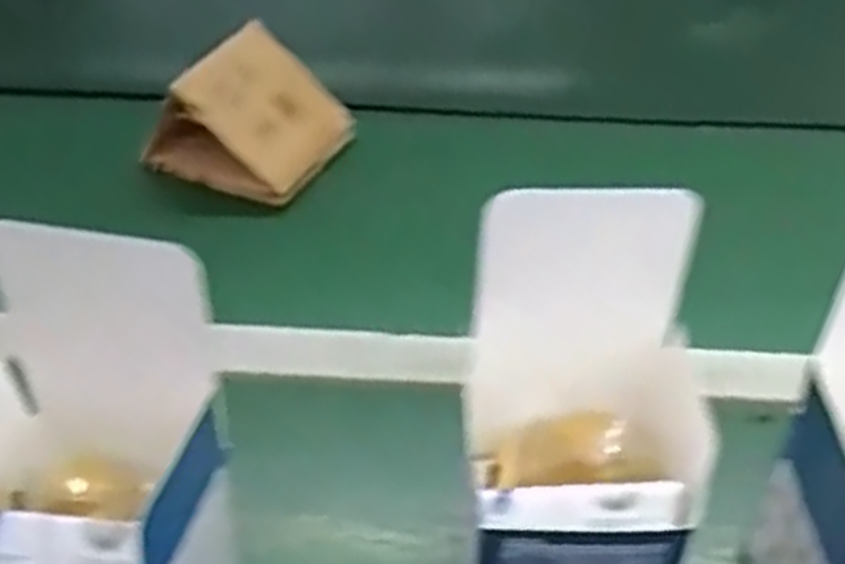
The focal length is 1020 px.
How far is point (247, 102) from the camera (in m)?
0.674
